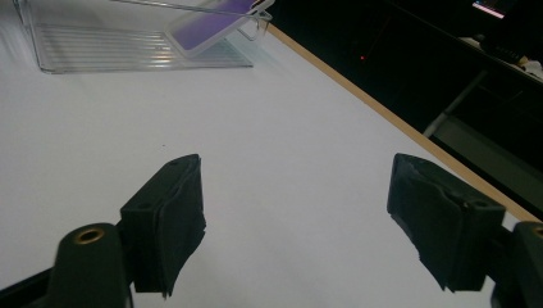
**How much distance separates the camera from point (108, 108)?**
24.3 cm

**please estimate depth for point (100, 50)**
30.0 cm

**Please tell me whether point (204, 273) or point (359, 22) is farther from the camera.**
point (359, 22)

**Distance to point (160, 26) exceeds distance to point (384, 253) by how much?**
16.2 cm

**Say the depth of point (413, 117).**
153.1 cm

